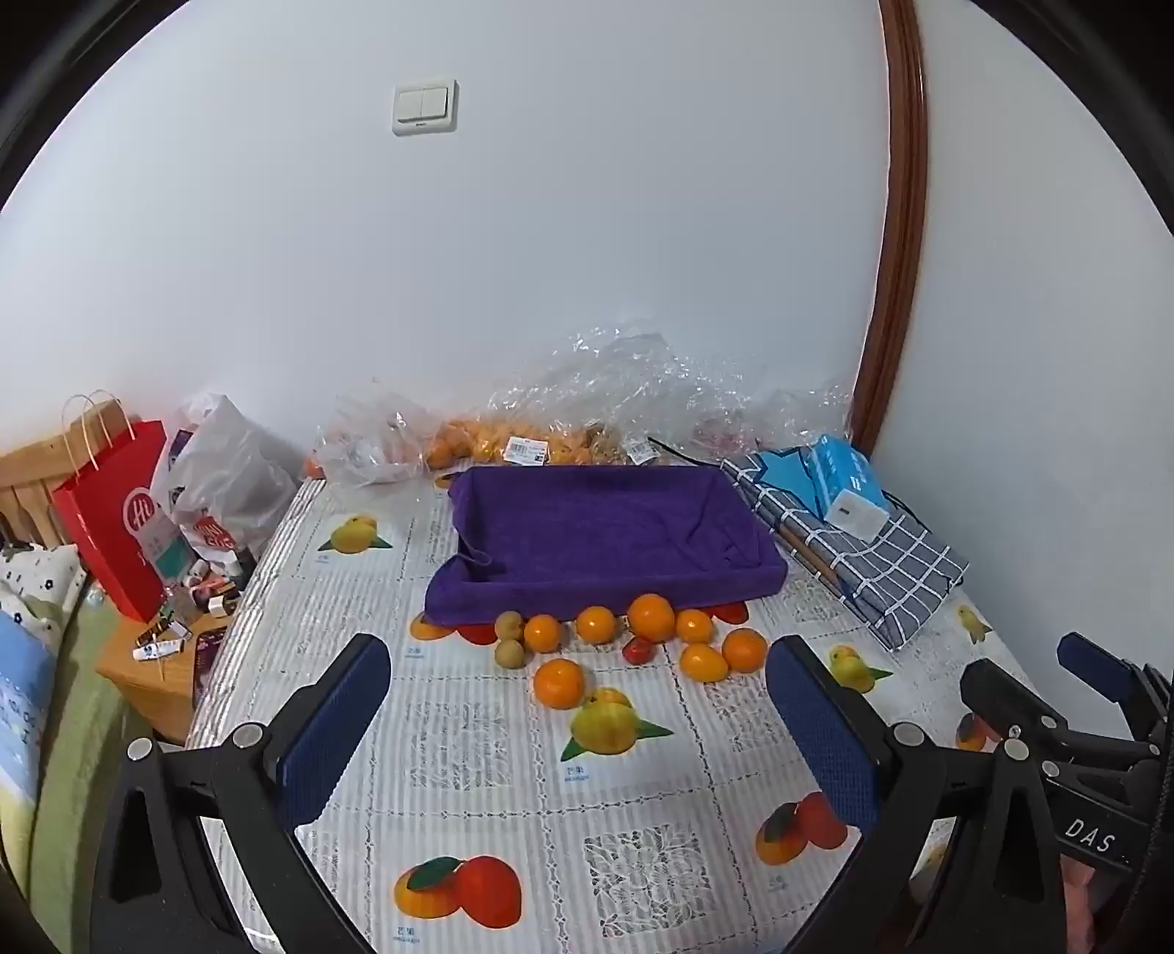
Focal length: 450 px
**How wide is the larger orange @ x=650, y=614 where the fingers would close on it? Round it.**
About 0.04 m

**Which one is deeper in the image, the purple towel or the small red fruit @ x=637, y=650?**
The purple towel

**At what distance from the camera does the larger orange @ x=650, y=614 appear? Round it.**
About 0.37 m

